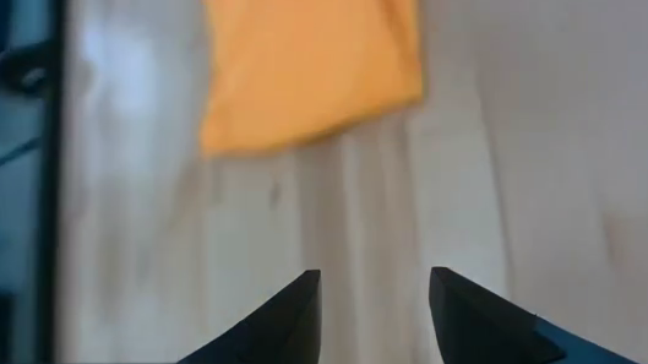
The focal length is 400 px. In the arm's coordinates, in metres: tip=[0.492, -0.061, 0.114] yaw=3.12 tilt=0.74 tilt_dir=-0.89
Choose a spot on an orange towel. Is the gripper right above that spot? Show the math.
Orange towel: at (309, 61)
Spot straight below the gripper: (468, 290)
Gap right in the image ≈ -0.095 m
Gap up in the image ≈ 0.156 m
Image right, in the arm's axes = (cos(yaw), sin(yaw)) = (cos(3.12), sin(3.12)) = (-1.000, 0.022)
Image up, in the arm's axes = (-sin(yaw), cos(yaw)) = (-0.022, -1.000)
Move = gap right × image right + gap up × image up = -0.095 × (-1.000, 0.022) + 0.156 × (-0.022, -1.000) = (0.092, -0.158) m
Target = tip + move = (0.492, -0.061) + (0.092, -0.158) = (0.584, -0.219) m
Length of the move = √(0.092² + (-0.158)²) = 0.183 m
Lined up (within 0.02 m)? 0.183 ≥ 0.02, so no
